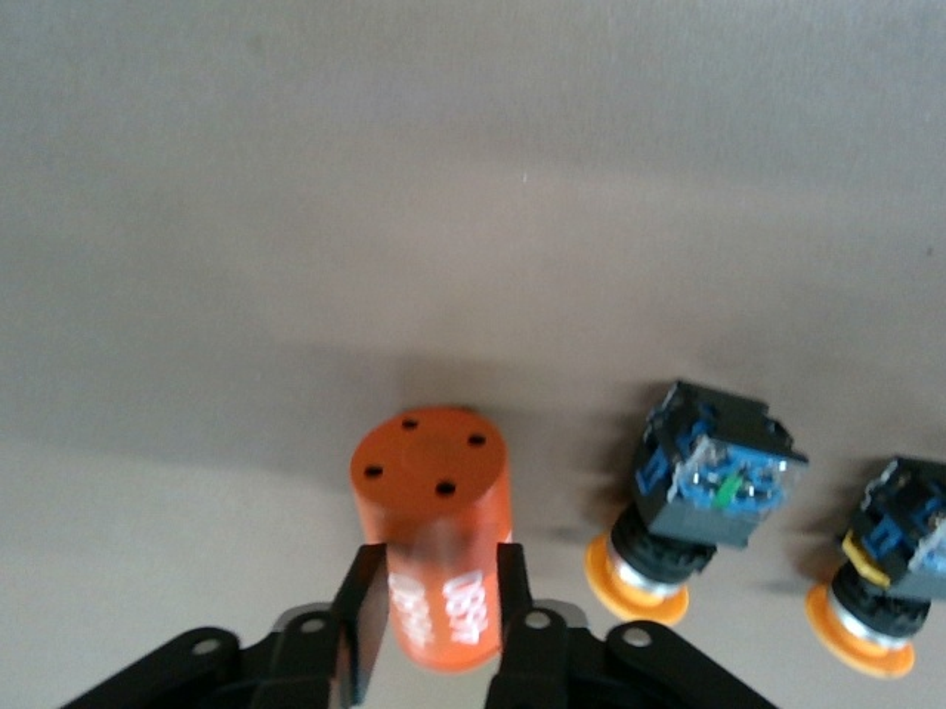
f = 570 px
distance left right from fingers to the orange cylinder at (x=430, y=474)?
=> 0.2 centimetres to the left
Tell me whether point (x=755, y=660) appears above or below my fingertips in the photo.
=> below
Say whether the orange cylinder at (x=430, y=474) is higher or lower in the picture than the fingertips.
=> higher
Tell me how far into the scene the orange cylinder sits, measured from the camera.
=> 15.5 centimetres
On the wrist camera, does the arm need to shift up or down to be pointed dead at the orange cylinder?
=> up
